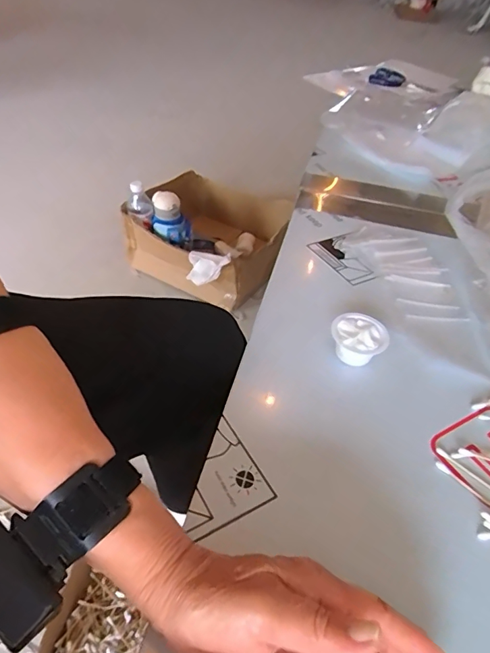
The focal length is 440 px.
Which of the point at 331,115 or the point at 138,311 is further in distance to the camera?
the point at 331,115

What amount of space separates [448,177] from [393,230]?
0.761 ft

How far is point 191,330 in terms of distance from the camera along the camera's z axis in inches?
16.51

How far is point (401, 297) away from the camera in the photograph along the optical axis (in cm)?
49.8

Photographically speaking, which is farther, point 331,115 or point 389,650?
point 331,115

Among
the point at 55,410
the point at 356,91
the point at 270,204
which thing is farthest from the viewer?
the point at 270,204

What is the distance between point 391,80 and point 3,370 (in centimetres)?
123.8

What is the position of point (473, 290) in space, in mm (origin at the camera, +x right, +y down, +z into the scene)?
(260, -41, 506)

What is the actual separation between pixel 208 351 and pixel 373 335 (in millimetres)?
158

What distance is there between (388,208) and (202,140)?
1.374m

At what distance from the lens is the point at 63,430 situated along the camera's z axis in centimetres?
23.2

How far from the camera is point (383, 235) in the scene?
0.598 metres

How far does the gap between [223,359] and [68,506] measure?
0.717 feet

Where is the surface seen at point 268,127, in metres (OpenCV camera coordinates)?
(0.080, -0.666, 1.490)

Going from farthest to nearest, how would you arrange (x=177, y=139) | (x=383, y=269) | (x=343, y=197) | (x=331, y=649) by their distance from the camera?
1. (x=177, y=139)
2. (x=343, y=197)
3. (x=383, y=269)
4. (x=331, y=649)

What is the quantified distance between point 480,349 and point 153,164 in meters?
1.960

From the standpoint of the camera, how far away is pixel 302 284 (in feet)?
1.728

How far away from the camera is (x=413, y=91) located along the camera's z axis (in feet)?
3.643

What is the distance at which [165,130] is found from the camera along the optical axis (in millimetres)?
1983

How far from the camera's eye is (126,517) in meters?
0.229

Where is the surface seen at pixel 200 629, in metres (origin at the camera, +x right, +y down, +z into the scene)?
(-0.021, 0.143, 0.204)

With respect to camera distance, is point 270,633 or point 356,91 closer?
point 270,633

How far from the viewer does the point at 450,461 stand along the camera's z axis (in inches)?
14.03
